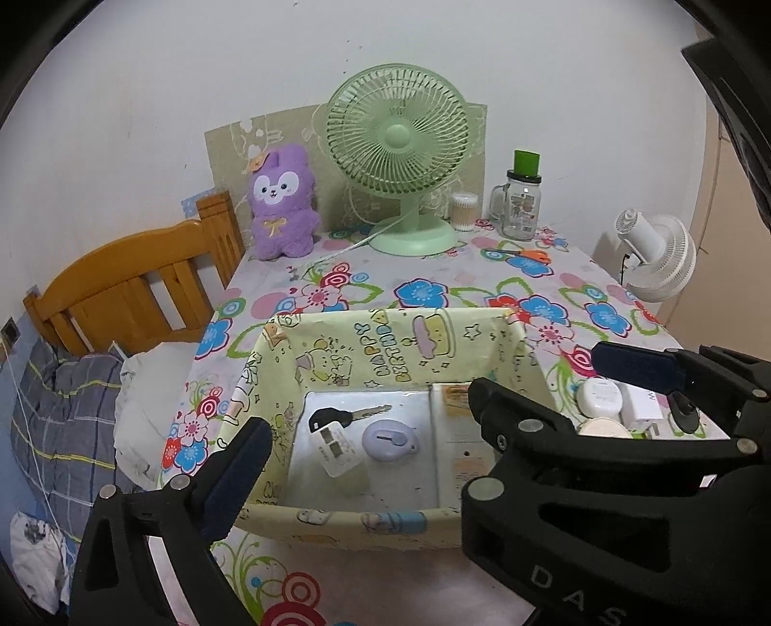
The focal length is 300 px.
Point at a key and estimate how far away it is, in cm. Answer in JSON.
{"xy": [322, 416], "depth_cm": 25.5}
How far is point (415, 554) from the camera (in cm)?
17.0
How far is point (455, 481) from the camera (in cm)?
18.6
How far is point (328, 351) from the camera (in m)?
0.240
